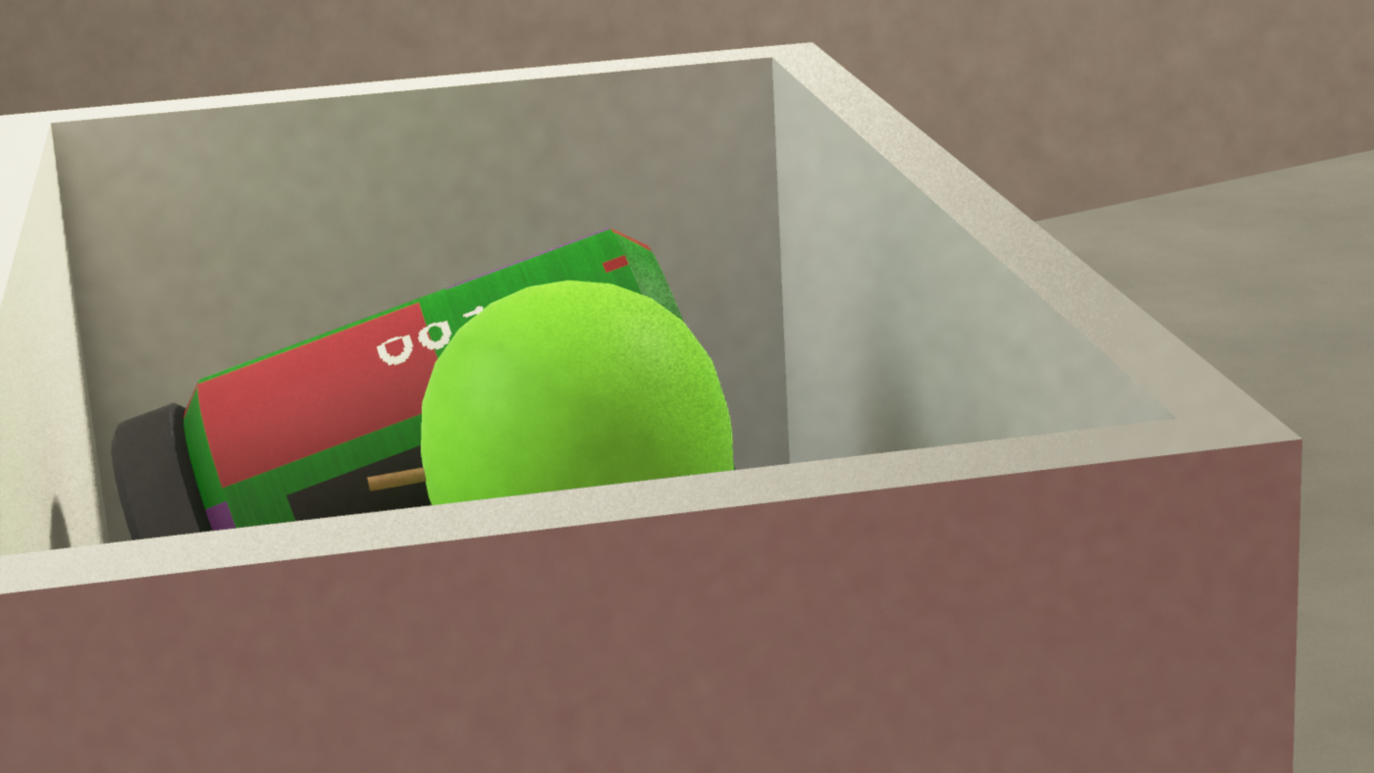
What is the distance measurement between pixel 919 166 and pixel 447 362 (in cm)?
11.7

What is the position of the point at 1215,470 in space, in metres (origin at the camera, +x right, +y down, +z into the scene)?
(0.073, 0.012, 0.345)

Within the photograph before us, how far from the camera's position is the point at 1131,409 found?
14.80 inches

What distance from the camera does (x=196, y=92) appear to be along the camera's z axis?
3.823 meters

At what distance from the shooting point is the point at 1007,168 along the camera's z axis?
3754 mm

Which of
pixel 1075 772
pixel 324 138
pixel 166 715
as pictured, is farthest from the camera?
pixel 324 138

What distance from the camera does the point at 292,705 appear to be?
33.1cm

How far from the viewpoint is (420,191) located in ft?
1.989

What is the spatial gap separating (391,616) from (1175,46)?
3.469m

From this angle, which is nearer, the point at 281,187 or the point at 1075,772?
the point at 1075,772

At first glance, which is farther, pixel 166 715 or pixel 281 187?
pixel 281 187

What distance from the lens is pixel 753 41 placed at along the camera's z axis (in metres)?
3.723

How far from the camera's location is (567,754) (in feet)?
1.119

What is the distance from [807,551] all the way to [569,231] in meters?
0.288

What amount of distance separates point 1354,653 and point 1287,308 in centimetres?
25.4

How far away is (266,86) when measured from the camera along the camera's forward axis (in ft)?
12.502

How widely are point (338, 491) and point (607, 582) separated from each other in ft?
0.498

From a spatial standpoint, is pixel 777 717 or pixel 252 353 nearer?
pixel 777 717

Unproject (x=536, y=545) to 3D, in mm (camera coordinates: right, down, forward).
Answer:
(-20, 21, 330)

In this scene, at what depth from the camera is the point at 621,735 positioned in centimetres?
34.2

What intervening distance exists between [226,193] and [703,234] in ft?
0.386

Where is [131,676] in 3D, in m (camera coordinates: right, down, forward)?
(-0.073, 0.038, 0.326)

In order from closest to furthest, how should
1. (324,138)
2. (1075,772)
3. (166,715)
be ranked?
1. (166,715)
2. (1075,772)
3. (324,138)
